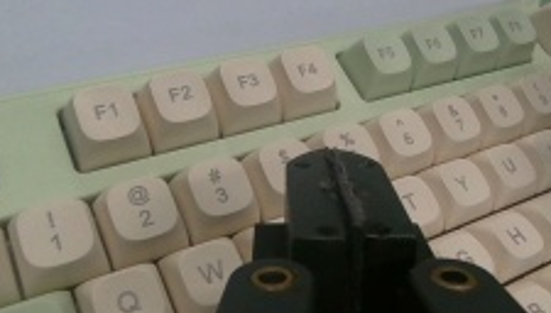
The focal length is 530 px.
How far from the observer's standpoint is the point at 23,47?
0.615 ft

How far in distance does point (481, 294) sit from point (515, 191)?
93mm

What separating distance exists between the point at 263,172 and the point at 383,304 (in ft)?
0.194

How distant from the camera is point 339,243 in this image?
0.077 metres

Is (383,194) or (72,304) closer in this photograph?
(383,194)

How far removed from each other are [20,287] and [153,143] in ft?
0.151

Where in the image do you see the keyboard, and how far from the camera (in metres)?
[126,216], 0.116 metres

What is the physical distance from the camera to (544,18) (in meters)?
0.200

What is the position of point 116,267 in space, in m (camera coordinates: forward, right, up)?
(0.116, -0.035, -0.025)

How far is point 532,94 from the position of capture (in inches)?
6.77

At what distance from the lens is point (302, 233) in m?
0.078

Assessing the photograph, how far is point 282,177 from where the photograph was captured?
0.131m

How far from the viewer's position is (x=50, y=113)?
0.134m

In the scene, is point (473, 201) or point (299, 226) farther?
point (473, 201)

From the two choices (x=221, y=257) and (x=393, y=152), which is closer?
(x=221, y=257)

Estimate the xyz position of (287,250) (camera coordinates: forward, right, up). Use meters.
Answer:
(0.080, 0.002, -0.014)

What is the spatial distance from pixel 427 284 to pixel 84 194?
8.5 centimetres

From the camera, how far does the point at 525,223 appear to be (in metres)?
0.144
